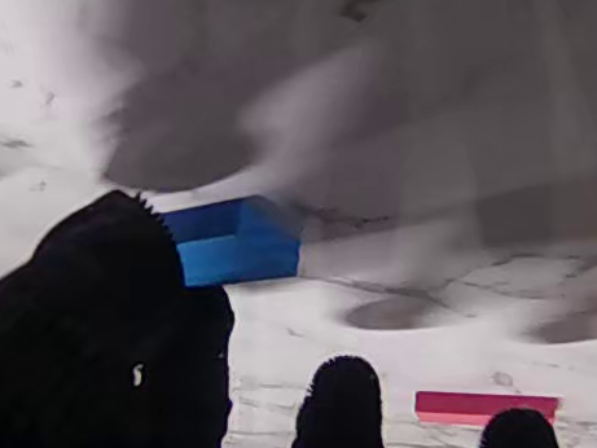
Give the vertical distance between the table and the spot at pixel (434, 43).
0.0 cm
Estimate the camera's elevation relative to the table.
5.3 cm
